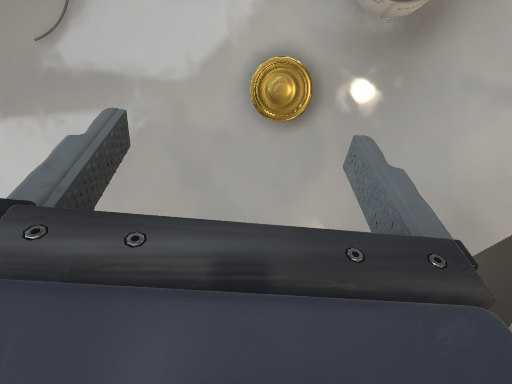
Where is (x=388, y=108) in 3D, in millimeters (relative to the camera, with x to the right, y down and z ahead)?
(122, -77, 294)

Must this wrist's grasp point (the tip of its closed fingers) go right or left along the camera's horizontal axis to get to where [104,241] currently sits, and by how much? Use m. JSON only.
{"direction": "left", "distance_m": 0.026}

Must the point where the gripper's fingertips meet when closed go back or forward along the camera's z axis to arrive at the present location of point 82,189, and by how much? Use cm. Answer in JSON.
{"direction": "back", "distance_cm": 5.2}

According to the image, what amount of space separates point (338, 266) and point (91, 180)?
0.304ft

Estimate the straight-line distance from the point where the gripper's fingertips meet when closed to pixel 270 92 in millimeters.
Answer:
150

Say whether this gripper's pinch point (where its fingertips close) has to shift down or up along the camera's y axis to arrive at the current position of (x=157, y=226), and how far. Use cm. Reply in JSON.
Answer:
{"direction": "down", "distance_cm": 3.4}

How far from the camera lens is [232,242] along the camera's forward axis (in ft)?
0.240

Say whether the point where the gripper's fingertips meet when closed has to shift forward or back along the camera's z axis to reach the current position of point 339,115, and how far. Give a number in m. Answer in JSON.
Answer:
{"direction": "forward", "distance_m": 0.141}

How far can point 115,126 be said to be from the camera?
0.138 meters

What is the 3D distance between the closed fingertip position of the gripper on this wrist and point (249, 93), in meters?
0.164

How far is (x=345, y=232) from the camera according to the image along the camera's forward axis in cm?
8.1

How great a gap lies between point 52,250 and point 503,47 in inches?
13.60

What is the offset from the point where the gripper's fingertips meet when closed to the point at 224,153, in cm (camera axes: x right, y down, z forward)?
(-2.6, -1.4, 17.1)

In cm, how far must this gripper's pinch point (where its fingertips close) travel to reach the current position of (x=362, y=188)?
6.3

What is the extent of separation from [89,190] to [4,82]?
34.1 cm

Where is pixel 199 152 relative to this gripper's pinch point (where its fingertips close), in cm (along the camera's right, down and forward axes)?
(-5.3, -1.5, 17.5)

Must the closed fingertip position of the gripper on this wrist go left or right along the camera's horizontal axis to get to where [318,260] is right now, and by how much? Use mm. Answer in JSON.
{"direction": "right", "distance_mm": 21}

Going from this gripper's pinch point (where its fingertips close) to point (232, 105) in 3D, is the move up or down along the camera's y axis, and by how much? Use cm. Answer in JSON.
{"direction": "up", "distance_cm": 6.0}

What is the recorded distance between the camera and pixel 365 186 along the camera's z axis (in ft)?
0.467

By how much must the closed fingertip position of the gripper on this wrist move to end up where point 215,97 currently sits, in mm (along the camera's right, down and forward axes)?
(-33, -68, 155)
